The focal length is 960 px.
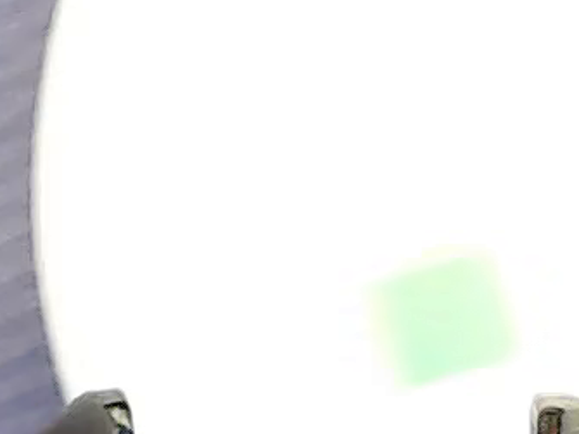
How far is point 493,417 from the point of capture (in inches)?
7.54

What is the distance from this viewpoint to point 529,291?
19.0 cm

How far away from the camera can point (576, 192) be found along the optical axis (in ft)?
0.616

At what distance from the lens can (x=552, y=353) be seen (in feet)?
0.619

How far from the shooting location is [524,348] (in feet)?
0.624

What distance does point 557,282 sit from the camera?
189 mm
